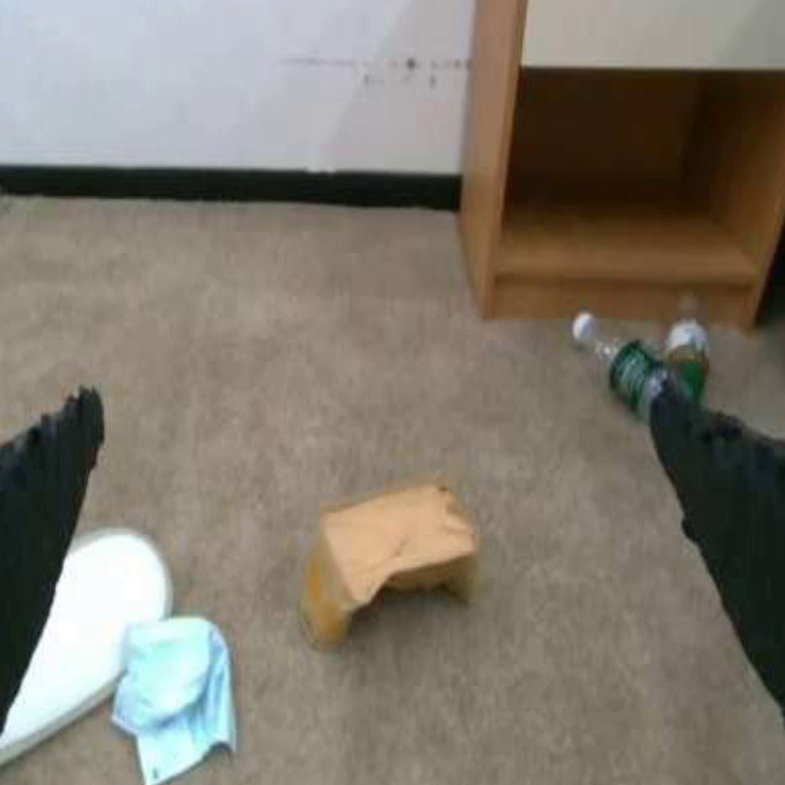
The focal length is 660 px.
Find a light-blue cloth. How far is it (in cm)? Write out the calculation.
Location: (177, 690)
Edges: (114, 707), (231, 697)
Size in pixels = sqrt((231 - 114)**2 + (707 - 697)**2) = 117 px
Physical size ~ 10.0 cm
Distance from the camera = focal length * physical size / size in pixels = 660 * 10.0 / 117 = 56.4 cm
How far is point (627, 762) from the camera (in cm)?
53.6
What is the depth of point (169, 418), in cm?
84.1
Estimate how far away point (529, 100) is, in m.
1.14
